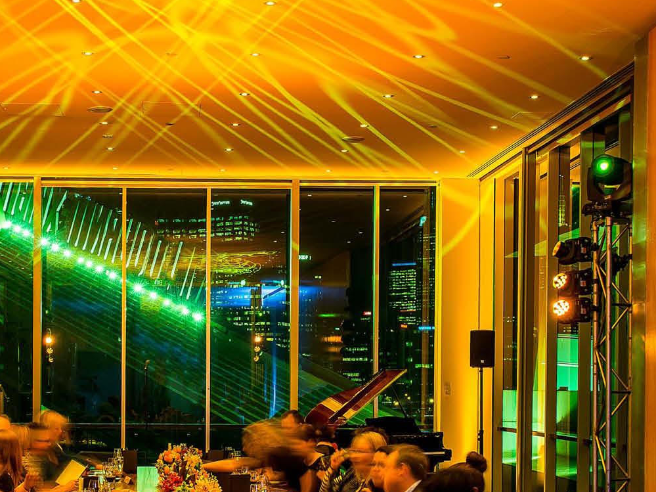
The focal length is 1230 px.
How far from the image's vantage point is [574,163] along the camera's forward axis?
12816mm

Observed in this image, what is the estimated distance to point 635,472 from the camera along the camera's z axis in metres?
9.52

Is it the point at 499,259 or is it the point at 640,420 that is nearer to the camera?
the point at 640,420

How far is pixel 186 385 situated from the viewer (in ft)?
54.9

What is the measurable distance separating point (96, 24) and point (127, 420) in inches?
346

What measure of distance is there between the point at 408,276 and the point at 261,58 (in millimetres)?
7537

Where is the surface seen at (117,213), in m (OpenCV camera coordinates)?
(-2.89, -0.45, 16.66)

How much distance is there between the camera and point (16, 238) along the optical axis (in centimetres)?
1638

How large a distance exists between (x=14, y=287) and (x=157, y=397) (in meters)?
2.47

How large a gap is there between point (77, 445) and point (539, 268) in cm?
671

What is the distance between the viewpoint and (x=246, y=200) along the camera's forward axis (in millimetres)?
16954

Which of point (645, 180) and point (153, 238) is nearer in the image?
point (645, 180)

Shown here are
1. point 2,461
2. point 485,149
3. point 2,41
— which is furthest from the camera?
point 485,149

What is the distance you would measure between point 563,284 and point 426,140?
12.9 feet

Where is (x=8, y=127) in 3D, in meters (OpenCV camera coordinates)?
(-3.38, -1.26, 12.71)

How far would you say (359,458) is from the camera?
8.25 m

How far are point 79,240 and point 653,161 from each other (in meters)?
9.19

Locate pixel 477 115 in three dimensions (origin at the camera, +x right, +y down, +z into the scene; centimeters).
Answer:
(147, -129, 1246)

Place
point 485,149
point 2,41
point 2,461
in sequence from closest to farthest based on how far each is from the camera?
point 2,461 → point 2,41 → point 485,149

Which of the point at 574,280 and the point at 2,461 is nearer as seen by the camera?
the point at 2,461

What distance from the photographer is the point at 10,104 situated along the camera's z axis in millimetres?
11504

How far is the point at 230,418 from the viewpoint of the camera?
16.7m

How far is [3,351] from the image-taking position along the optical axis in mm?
16150
